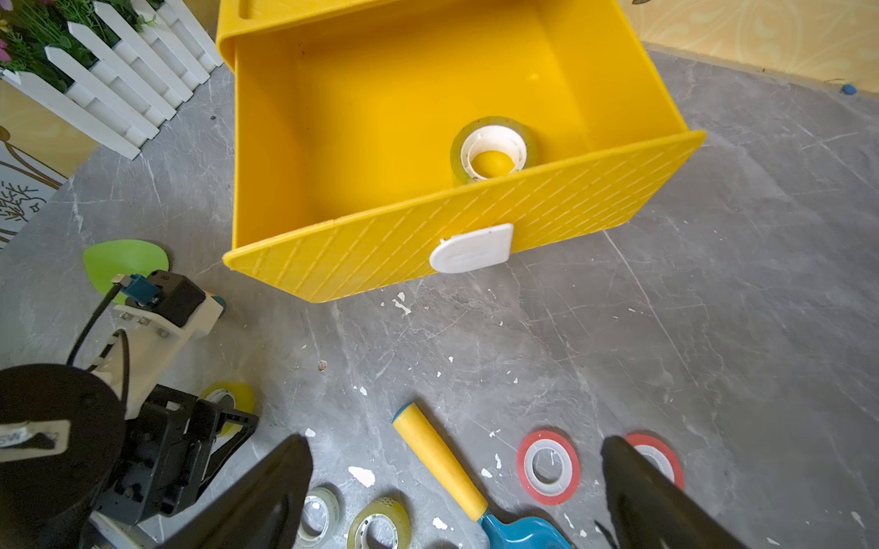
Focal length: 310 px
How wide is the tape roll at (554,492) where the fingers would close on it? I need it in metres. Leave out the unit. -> 0.051
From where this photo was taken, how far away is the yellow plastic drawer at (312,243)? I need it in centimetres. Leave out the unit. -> 11.5
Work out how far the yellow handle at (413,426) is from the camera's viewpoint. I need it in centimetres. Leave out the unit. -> 26.4
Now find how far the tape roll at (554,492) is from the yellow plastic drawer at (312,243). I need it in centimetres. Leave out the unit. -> 26.5
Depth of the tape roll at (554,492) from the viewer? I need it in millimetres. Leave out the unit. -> 255
